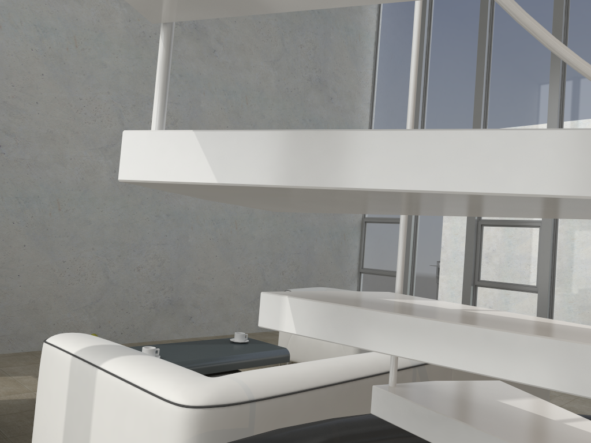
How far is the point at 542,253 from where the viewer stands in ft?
19.3

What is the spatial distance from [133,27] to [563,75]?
190 inches

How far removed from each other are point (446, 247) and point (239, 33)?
3797mm

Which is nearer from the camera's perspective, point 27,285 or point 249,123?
point 27,285

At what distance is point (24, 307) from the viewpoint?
441cm

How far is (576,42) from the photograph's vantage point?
19.5ft

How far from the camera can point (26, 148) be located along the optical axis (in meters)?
4.39

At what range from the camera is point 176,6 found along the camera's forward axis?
577 mm

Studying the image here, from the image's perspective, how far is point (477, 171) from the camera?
458mm

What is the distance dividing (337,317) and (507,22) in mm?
6890

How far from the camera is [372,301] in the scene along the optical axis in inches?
34.1

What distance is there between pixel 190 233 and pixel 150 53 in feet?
6.27

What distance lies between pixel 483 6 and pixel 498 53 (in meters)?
0.67

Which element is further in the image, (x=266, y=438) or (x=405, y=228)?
(x=405, y=228)

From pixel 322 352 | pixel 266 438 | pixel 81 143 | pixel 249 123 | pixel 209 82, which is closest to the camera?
pixel 266 438

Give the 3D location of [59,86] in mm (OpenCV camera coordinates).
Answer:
(-2109, -1211, 4578)

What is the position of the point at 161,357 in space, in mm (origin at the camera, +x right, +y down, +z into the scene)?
(-774, 784, 2953)

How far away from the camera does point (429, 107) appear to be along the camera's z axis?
23.7 feet

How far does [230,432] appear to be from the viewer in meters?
1.28

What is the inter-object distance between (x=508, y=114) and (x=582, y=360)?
6481mm

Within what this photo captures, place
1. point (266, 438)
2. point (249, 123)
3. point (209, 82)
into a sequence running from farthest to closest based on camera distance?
point (249, 123) > point (209, 82) > point (266, 438)

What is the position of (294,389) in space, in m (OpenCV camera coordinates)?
(0.00, 0.48, 1.45)

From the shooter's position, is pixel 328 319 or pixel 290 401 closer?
pixel 328 319
